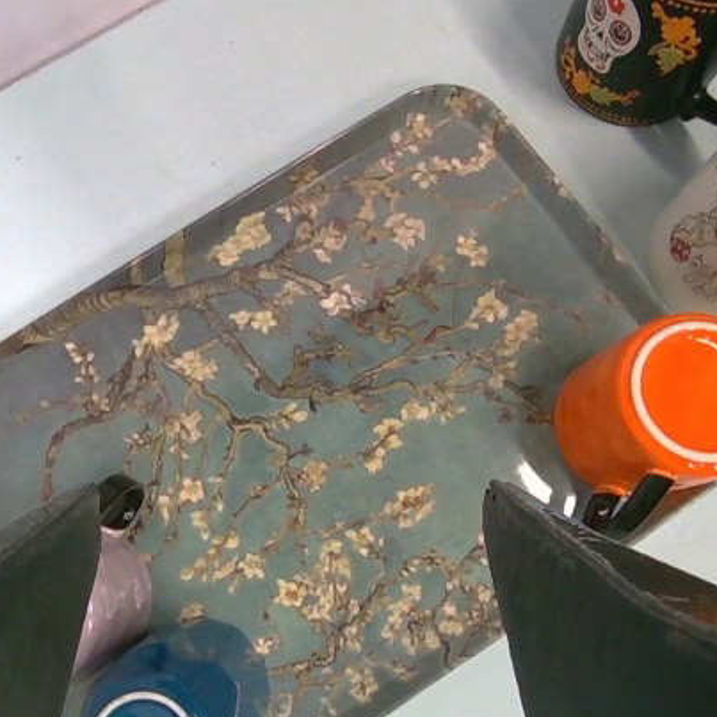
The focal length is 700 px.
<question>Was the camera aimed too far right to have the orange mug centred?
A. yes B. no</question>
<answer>B</answer>
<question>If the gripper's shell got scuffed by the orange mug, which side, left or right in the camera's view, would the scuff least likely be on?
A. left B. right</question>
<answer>A</answer>
